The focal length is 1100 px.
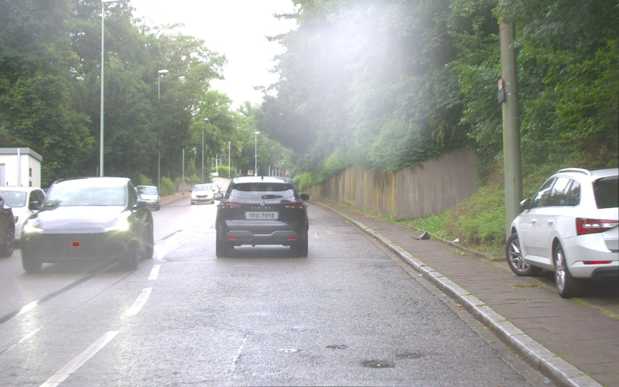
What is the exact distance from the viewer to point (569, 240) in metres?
12.9

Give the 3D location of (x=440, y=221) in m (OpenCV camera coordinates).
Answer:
(3.73, 0.88, 30.90)

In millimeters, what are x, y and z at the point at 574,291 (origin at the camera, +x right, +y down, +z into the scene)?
(3114, 1184, 12907)

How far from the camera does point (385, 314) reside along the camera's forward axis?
1271 cm

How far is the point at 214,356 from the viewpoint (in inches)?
383

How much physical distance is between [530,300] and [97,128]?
152ft

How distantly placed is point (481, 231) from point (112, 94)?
4763cm

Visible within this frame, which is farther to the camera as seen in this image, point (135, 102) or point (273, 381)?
point (135, 102)

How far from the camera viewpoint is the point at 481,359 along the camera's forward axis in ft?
31.6

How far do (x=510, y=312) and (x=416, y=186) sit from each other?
25808mm

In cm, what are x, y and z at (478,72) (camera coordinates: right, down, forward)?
(427, -290, 2759)

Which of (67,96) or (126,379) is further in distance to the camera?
(67,96)

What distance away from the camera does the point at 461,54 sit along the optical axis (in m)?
33.8

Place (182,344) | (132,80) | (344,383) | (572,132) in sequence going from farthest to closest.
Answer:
(132,80)
(572,132)
(182,344)
(344,383)

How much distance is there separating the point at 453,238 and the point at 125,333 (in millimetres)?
14614

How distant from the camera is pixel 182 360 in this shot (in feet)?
31.5

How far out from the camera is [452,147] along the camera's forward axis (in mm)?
37987

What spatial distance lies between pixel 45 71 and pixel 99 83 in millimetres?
9457

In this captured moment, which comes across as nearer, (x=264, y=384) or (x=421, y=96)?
(x=264, y=384)

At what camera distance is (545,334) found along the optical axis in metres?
10.5

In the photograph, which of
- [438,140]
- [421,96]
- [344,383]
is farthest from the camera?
[438,140]

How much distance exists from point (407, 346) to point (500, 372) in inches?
54.3

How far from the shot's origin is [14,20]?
5524 cm
